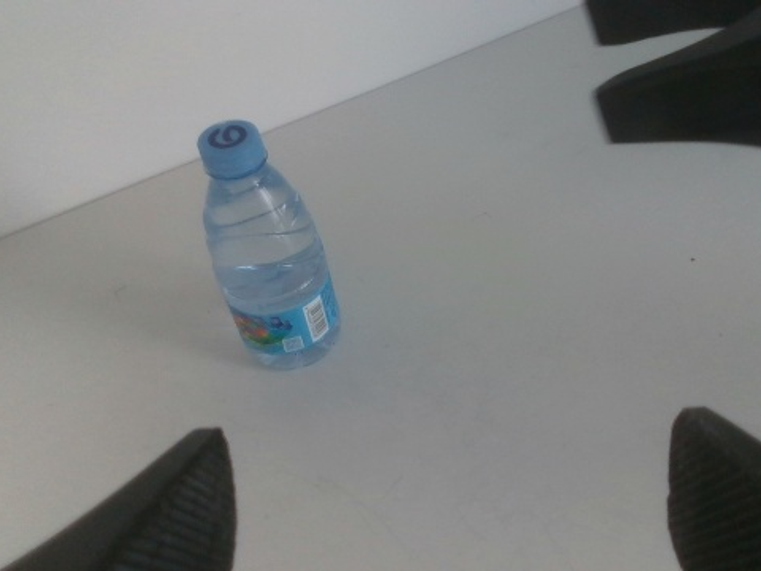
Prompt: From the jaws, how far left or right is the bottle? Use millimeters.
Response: 96 to the left

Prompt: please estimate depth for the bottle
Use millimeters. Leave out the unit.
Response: 401

